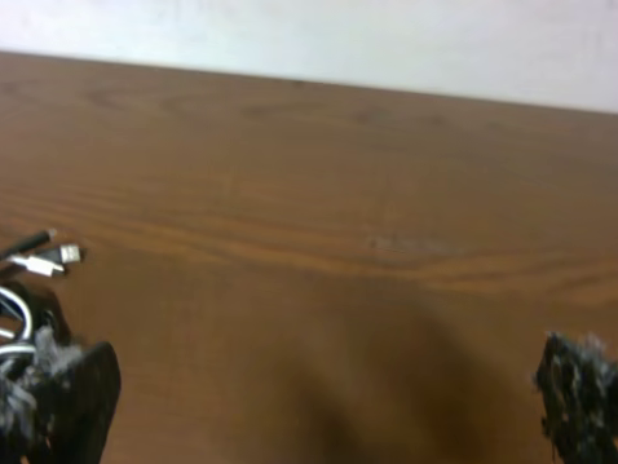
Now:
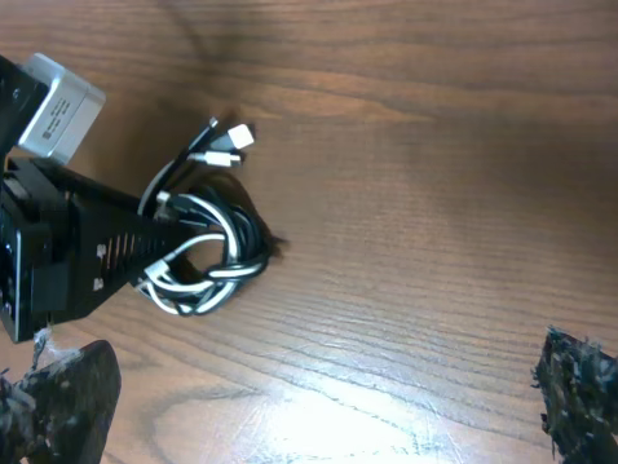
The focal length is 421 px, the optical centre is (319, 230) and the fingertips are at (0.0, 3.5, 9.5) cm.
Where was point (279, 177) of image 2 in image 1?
[98, 291]
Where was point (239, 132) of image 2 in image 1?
[70, 250]
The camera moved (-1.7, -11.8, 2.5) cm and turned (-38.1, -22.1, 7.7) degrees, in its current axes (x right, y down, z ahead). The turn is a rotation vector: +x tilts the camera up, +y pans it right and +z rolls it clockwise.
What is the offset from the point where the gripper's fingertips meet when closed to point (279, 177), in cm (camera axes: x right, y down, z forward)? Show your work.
Match in image 1: (98, 291)
Lens distortion: small
With the camera's turn undone = (98, 291) rotated by (38.1, 22.1, -7.7) degrees = (259, 16)
Parallax in y = 16 - 177 = -161 px
Pixels from centre = 16 - 230 = -214 px
Depth = (focal length * move down - pixels from centre * move ahead) / parallax = (421 * (-11.8) - (-214) * 2.5) / (-161) = (-4967.8 - (-535)) / (-161) = -4432.8 / (-161) = 27.5 cm
Right of the camera = (x - centre x) * depth / focal length = (279 - 319) * 27.5 / 421 = -2.6 cm
Down from the camera = (y - centre y) * depth / focal length = (177 - 230) * 27.5 / 421 = -3.5 cm
Offset = (right, down, depth) - fingertips = (-2.6, -3.5, 27.5) - (0.0, 3.5, 9.5) = (-2.6, -7.0, 18.0) cm
Between the fingers? no
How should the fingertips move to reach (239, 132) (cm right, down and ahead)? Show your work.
Match in image 1: (70, 250)
Lens distortion: small
With the camera's turn undone = (70, 250) rotated by (38.1, 22.1, -7.7) degrees = (221, -23)
Parallax in y = -23 - 132 = -155 px
Pixels from centre = -23 - 230 = -253 px
Depth = (focal length * move down - pixels from centre * move ahead) / parallax = (421 * (-11.8) - (-253) * 2.5) / (-155) = (-4967.8 - (-632.5)) / (-155) = -4335.3 / (-155) = 28.0 cm
Right of the camera = (x - centre x) * depth / focal length = (239 - 319) * 28.0 / 421 = -5.3 cm
Down from the camera = (y - centre y) * depth / focal length = (132 - 230) * 28.0 / 421 = -6.5 cm
Offset = (right, down, depth) - fingertips = (-5.3, -6.5, 28.0) - (0.0, 3.5, 9.5) = (-5.3, -10.0, 18.5) cm
Between the fingers? no
